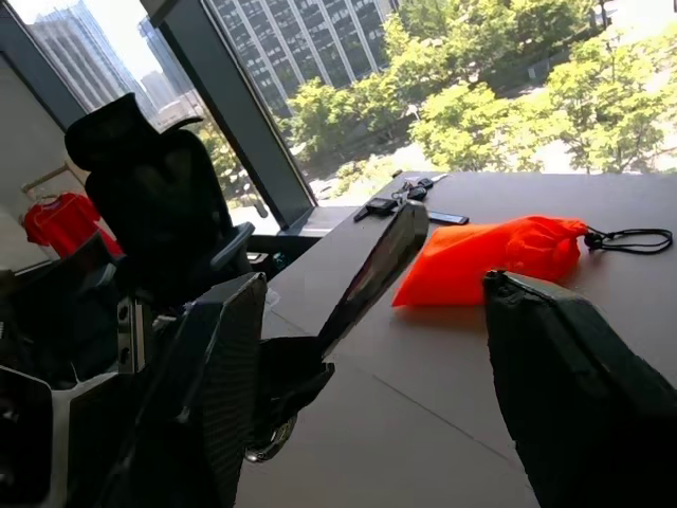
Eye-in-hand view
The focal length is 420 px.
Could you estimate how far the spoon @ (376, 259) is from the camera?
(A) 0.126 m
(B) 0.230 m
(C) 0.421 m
(A)

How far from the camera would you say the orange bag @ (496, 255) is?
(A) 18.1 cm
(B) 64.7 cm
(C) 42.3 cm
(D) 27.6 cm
(C)

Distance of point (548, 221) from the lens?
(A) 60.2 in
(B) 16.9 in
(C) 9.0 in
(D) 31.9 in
(B)

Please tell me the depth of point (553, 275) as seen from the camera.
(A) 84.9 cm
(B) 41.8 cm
(B)

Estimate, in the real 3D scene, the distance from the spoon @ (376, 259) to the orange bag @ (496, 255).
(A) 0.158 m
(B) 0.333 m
(B)

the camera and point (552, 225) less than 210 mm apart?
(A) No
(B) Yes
(A)

